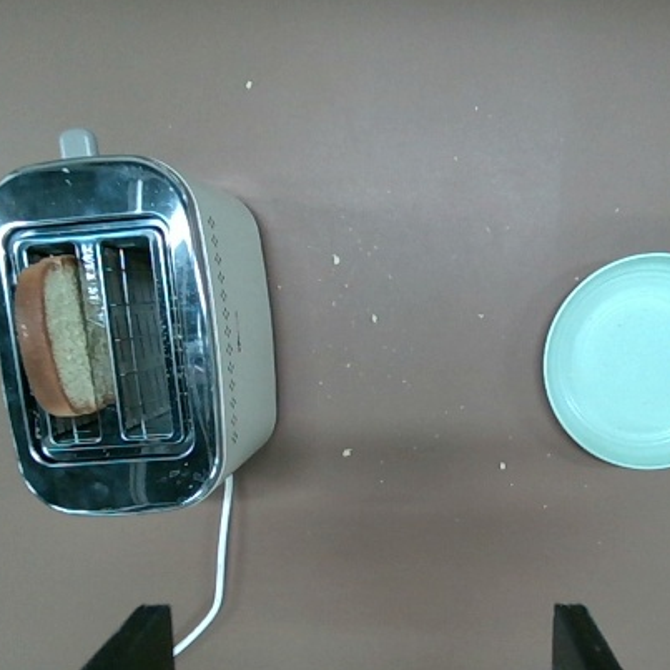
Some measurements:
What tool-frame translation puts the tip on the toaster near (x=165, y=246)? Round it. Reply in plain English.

You'd move 15 cm to the left, 12 cm up and 28 cm forward.

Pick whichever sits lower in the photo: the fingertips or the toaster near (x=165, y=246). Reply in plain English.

In the photo, the fingertips appear lower than the toaster near (x=165, y=246).

